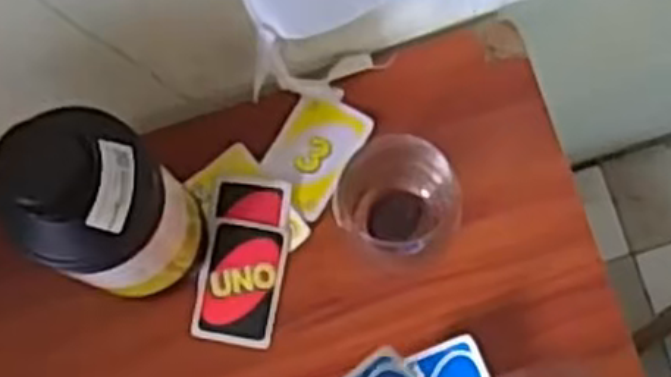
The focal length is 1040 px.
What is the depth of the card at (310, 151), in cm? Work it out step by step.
Edge pixels: (356, 109), (294, 208)
Real span: about 8.4 cm
Apparent span = sqrt((356 - 294)^2 + (208 - 109)^2) = 117 px
Depth = focal length * real span / apparent span = 1040 * 8.4 / 117 = 74.7 cm
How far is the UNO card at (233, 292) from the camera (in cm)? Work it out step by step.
Edge pixels: (249, 223), (227, 344)
Real span: about 8.7 cm
Apparent span = sqrt((249 - 227)^2 + (344 - 223)^2) = 123 px
Depth = focal length * real span / apparent span = 1040 * 8.7 / 123 = 73.6 cm
